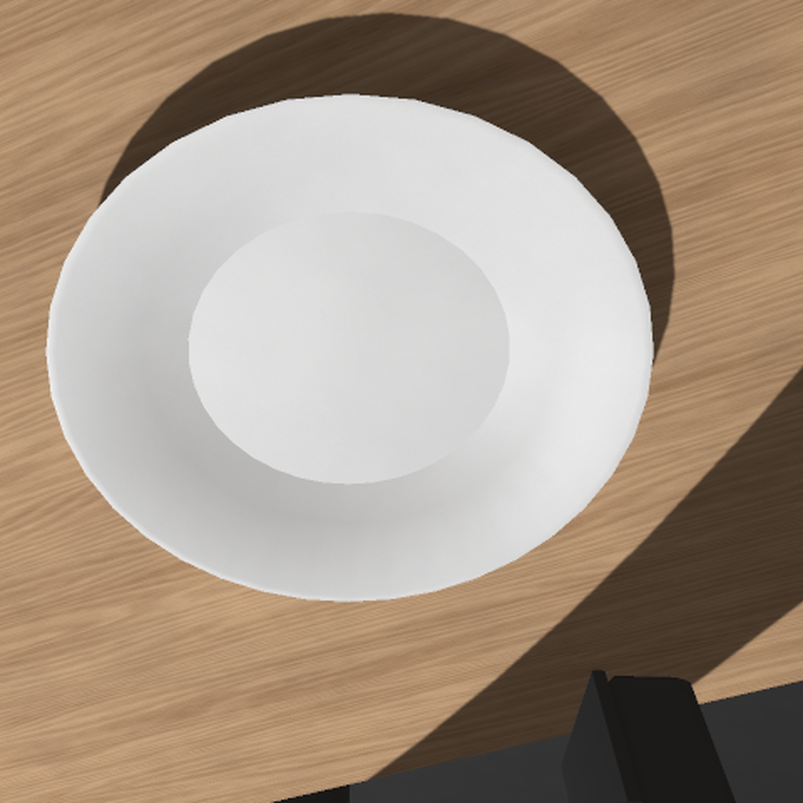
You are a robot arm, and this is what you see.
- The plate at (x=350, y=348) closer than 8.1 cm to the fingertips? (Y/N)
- N
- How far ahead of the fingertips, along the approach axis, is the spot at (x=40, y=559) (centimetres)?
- Close to 17.7 cm.
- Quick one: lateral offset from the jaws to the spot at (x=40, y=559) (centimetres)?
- 10.4 cm left or so.
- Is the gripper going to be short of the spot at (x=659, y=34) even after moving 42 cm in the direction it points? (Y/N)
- N
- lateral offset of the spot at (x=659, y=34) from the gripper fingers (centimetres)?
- It's 10.3 cm right.
